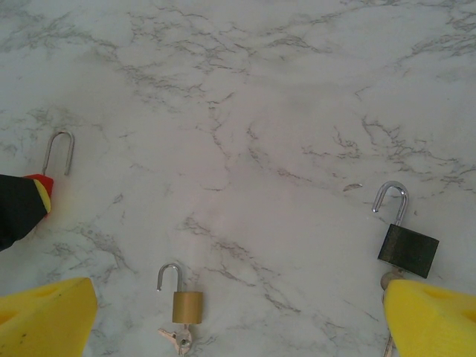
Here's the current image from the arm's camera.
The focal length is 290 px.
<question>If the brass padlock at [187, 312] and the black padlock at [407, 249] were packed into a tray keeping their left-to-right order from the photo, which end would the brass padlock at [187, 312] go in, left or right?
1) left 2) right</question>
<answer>1) left</answer>
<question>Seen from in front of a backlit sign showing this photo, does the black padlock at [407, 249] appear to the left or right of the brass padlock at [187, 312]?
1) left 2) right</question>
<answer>2) right</answer>
